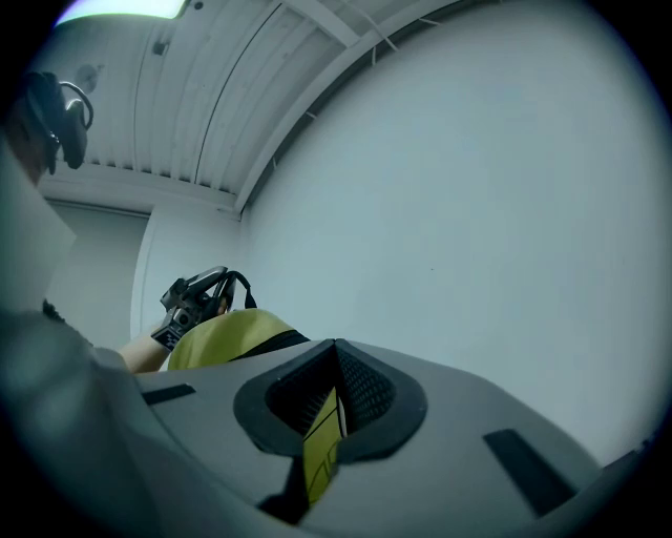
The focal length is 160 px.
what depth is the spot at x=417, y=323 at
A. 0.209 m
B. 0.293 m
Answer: B. 0.293 m
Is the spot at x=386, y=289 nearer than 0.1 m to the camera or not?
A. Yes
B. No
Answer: B. No
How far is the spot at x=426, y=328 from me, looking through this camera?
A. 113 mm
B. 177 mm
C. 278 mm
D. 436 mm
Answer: C. 278 mm
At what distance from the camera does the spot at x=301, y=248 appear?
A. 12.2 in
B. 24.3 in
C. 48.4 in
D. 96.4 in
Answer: B. 24.3 in
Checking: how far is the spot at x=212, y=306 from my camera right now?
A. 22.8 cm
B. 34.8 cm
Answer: A. 22.8 cm
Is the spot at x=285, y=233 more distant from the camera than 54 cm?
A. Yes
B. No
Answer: A. Yes
